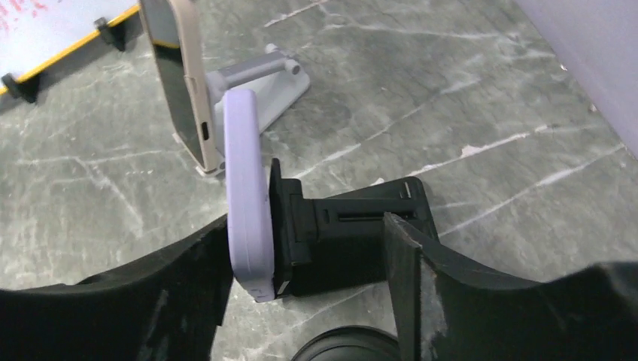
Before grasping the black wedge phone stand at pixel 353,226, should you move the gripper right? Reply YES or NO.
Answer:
YES.
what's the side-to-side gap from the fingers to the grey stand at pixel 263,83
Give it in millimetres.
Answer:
Left by 53 mm.
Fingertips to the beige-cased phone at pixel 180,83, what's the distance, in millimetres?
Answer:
157 mm.
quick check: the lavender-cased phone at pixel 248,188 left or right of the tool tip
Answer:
Left.
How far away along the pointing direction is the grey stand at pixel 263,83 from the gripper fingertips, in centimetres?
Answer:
18.5 cm.
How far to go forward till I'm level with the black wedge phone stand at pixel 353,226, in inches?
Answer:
0.8 in.
